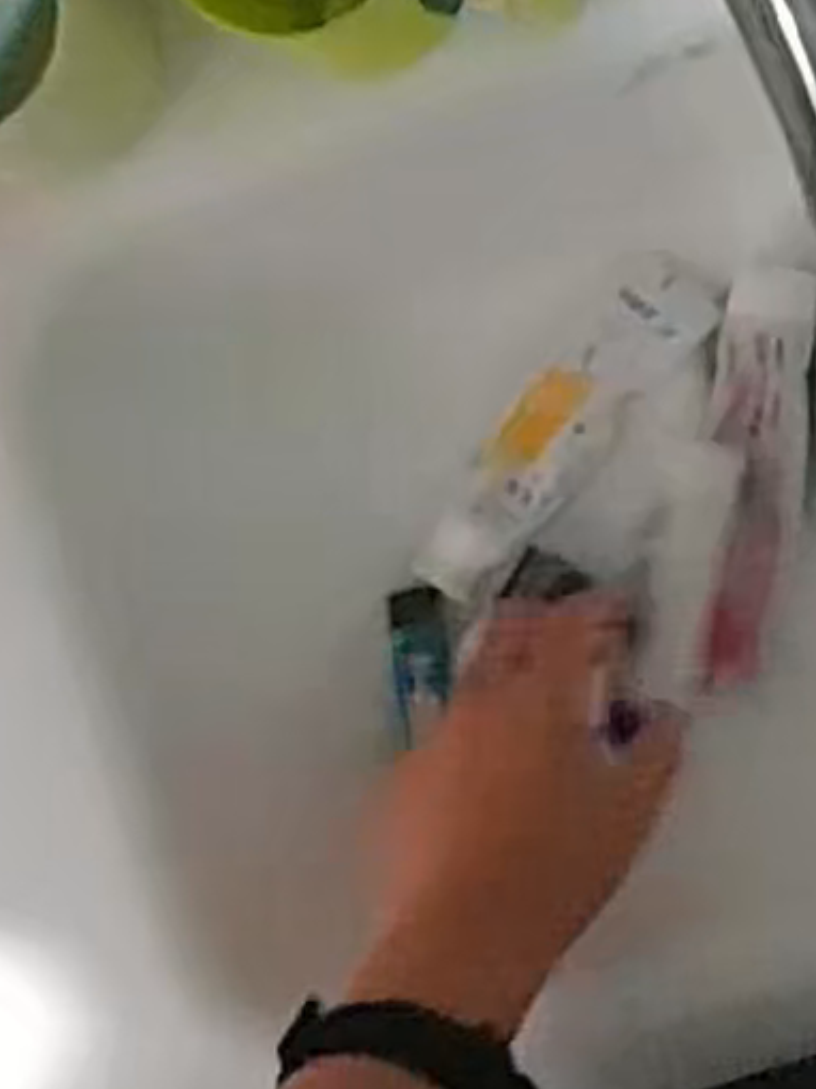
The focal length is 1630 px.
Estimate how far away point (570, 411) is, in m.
0.664
